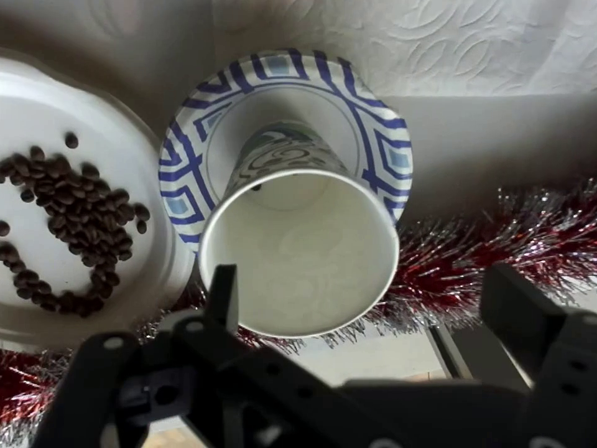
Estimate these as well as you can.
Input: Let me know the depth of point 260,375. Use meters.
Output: 0.089 m
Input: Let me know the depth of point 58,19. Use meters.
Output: 0.242 m
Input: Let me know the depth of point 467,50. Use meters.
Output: 0.270 m
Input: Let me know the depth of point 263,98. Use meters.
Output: 0.269 m
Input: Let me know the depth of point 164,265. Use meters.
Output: 0.314 m
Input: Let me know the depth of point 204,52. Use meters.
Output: 0.258 m
